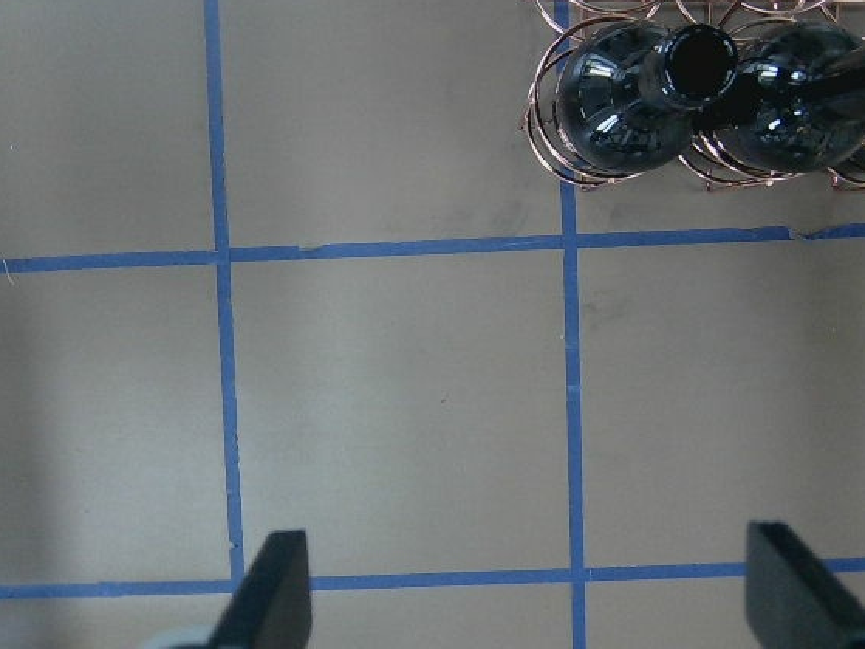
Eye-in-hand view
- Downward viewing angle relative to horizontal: 82°
